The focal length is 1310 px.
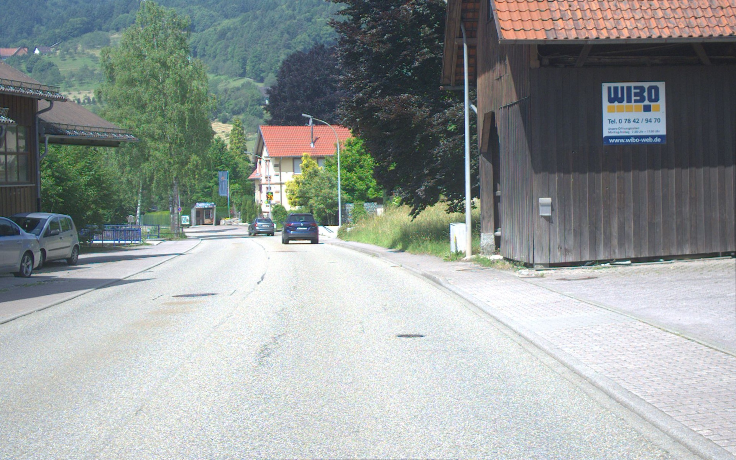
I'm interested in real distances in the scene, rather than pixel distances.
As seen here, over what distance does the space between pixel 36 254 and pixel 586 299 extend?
14.9 m

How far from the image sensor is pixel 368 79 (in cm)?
4169

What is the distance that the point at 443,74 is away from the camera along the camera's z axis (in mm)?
41558

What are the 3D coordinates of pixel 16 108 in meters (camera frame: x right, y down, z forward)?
(-9.24, -3.08, 34.76)

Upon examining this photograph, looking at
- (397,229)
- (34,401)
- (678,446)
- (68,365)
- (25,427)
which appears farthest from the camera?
(397,229)

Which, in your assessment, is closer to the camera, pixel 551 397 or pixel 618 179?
pixel 551 397

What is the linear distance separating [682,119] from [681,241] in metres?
2.48

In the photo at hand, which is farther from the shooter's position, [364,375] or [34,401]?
[364,375]

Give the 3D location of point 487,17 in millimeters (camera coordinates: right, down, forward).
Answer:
(3190, -5413, 34415)

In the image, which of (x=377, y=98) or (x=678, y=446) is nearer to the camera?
(x=678, y=446)

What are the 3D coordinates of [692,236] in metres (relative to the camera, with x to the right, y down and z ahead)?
(6.68, 0.23, 26.87)

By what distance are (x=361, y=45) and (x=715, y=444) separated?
36344mm

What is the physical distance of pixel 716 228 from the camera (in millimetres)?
26885

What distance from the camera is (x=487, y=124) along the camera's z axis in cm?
4035

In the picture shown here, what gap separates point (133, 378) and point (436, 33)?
30.4m

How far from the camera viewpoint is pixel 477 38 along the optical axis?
34.6 metres

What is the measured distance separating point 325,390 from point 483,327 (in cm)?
613

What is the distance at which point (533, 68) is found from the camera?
90.9 ft

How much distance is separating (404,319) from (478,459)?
32.4 ft

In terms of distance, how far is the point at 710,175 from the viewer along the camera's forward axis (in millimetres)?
26831

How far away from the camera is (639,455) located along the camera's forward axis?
8.12 meters

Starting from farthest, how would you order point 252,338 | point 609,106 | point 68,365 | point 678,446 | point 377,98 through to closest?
point 377,98 > point 609,106 > point 252,338 > point 68,365 > point 678,446

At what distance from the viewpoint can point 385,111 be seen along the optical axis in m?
41.6
